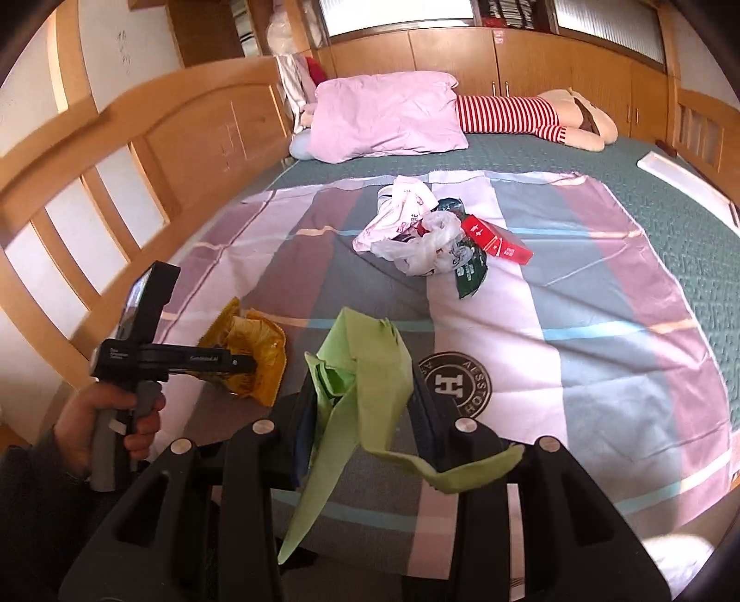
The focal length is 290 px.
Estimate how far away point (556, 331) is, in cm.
26.7
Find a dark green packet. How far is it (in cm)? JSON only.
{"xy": [470, 273], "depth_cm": 34.2}
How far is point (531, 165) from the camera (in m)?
0.59
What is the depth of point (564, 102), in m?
0.66
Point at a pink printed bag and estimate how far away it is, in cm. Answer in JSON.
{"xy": [398, 213], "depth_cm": 40.3}
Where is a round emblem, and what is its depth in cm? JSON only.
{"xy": [456, 385], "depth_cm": 25.9}
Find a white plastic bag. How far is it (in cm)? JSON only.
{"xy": [421, 246], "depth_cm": 33.9}
